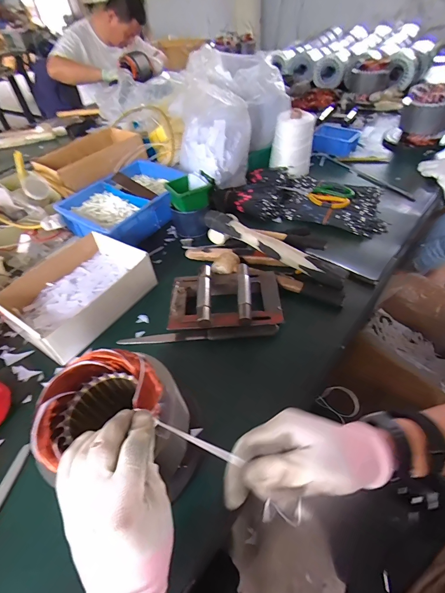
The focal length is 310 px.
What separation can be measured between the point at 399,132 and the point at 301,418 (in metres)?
1.186

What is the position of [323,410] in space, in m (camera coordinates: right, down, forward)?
(0.215, 0.244, 0.663)

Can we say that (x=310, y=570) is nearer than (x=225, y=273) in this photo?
No

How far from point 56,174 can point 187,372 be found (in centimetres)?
59.3

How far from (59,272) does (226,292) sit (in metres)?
0.351

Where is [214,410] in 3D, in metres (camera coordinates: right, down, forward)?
(-0.017, 0.237, 0.650)

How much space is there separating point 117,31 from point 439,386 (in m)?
2.290

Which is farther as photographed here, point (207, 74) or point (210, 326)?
point (207, 74)

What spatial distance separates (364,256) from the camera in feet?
2.185

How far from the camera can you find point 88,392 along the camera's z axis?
1.198 feet

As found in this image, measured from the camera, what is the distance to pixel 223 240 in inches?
28.05

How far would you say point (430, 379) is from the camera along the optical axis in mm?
777

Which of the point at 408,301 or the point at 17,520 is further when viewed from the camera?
the point at 408,301

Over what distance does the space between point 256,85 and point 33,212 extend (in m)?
0.668

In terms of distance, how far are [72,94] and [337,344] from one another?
102.69 inches

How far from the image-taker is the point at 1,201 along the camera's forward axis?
769 millimetres

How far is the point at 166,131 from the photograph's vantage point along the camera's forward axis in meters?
0.935

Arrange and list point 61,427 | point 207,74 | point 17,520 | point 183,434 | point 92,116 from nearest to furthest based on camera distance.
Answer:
point 183,434, point 61,427, point 17,520, point 207,74, point 92,116

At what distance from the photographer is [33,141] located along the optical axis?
139.3 centimetres

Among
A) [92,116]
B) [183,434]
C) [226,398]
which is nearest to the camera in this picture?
[183,434]

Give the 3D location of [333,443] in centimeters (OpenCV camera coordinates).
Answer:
(9.5, 12.6, 26.8)

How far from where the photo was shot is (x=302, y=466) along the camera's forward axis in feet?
0.823

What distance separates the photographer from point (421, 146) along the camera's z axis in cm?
102.5
